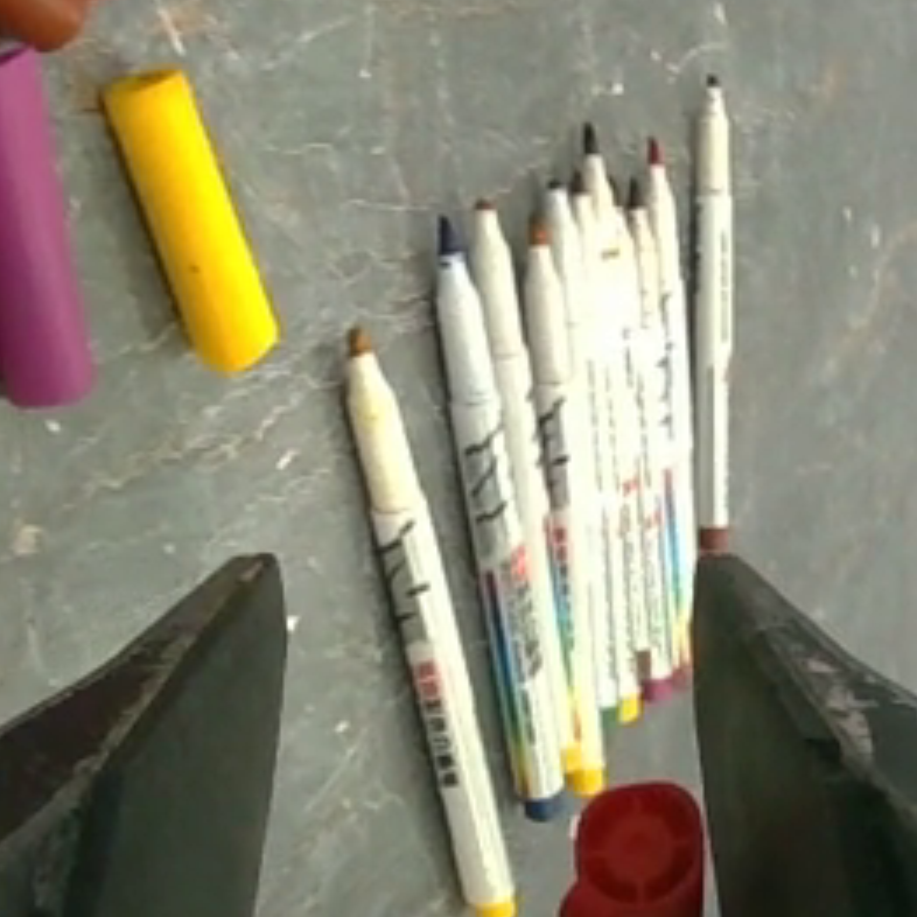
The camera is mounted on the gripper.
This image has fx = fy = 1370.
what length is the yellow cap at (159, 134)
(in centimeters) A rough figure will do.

Maybe 4 centimeters.

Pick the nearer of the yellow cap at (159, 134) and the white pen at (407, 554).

It looks like the yellow cap is nearer.

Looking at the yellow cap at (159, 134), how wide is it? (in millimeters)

Something like 12 millimeters.

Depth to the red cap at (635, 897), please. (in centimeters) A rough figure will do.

Its depth is about 12 centimeters.

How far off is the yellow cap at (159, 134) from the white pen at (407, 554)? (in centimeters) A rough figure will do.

The distance is about 9 centimeters.

